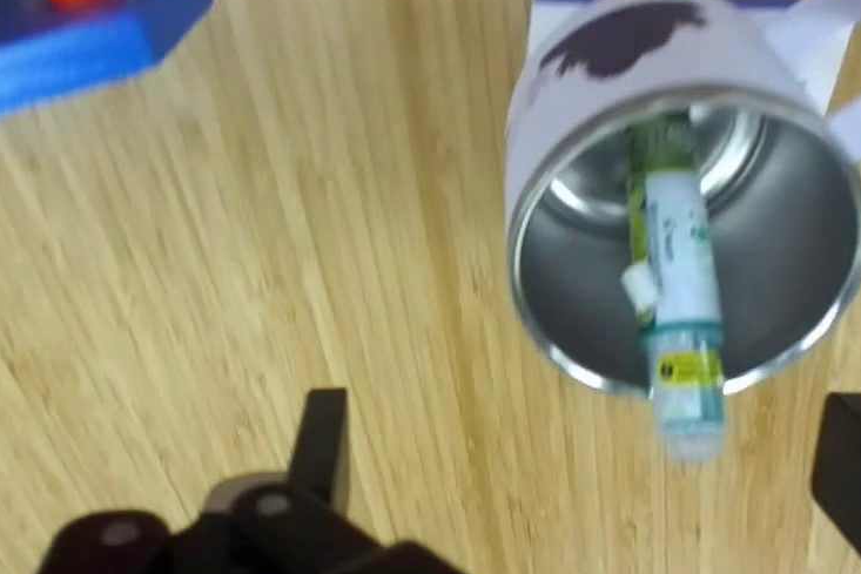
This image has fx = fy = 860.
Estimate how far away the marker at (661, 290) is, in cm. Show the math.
Physical size ≈ 2.4 cm
Endpoints: (628, 295), (717, 282)
Size in pixels = √((717 - 628)² + (295 - 282)²) = 90 px
Distance = focal length × physical size / size in pixels = 860 × 2.4 / 90 = 22.9 cm
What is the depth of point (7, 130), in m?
0.34
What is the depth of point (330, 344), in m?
0.39
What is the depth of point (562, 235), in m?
0.29
